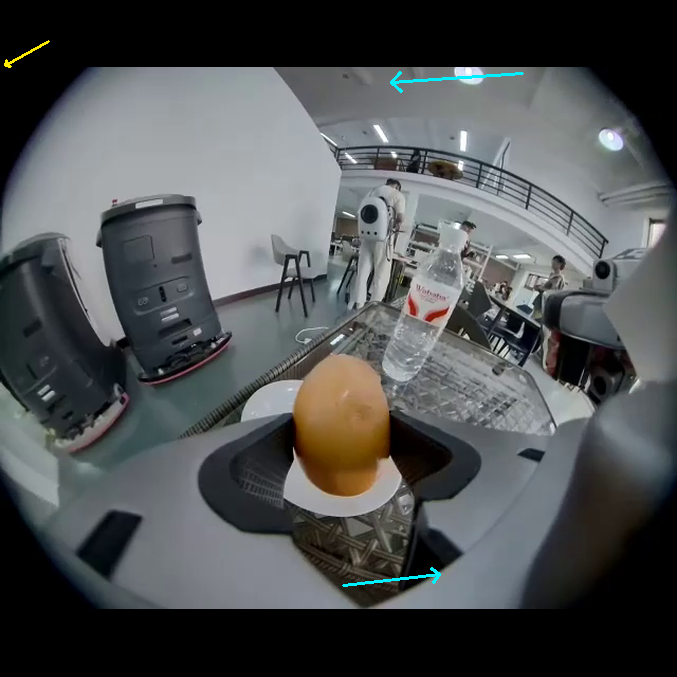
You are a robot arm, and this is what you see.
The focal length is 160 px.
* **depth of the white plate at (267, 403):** 168mm
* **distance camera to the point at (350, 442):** 64mm
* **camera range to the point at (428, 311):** 178mm
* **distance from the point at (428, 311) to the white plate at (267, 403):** 220mm
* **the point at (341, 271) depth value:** 3666mm
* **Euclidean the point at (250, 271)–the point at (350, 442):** 2145mm
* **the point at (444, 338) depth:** 401mm
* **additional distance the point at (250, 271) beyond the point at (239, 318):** 282mm
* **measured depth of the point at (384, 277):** 1808mm
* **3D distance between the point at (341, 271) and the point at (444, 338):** 3627mm
